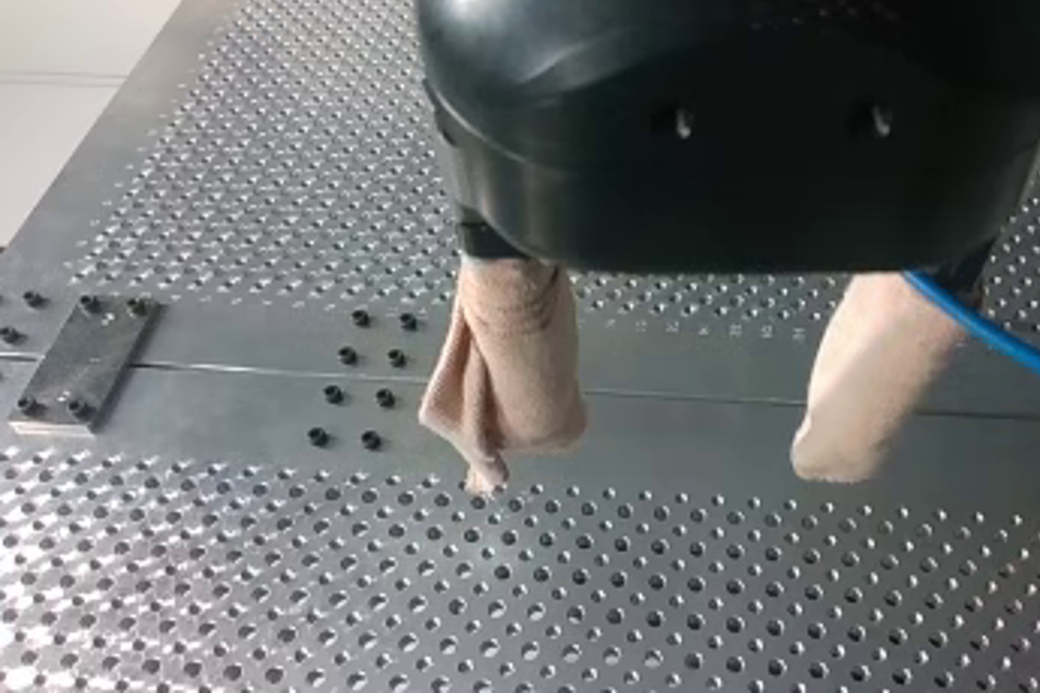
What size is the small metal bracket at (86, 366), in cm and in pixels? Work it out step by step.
True span: about 9.8 cm
Edges: (48, 431), (126, 299)
Span in pixels = sqrt((126 - 48)^2 + (431 - 299)^2) = 153 px
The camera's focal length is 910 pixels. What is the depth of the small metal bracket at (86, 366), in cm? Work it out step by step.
Depth = focal length * true span / span in pixels = 910 * 9.8 / 153 = 58.3 cm
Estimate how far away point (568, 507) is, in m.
0.498
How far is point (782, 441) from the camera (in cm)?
52.6
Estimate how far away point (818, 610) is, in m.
0.462
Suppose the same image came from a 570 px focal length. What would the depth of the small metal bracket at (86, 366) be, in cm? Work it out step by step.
Depth = focal length * true span / span in pixels = 570 * 9.8 / 153 = 36.5 cm
